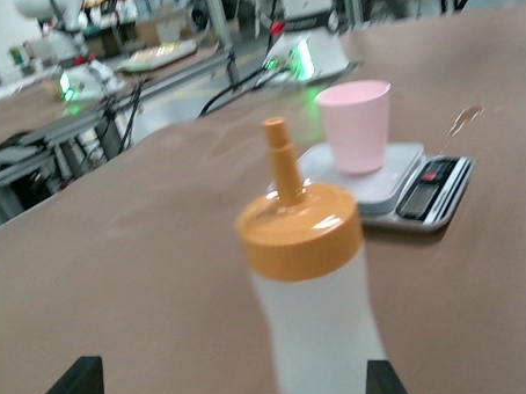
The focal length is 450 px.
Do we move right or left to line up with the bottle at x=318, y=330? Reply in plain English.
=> The bottle at x=318, y=330 lies to the gripper's right.
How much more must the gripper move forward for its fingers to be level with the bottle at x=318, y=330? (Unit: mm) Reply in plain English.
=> Depth-wise, along the approach, the bottle at x=318, y=330 lies in front of the fingers by 29mm.
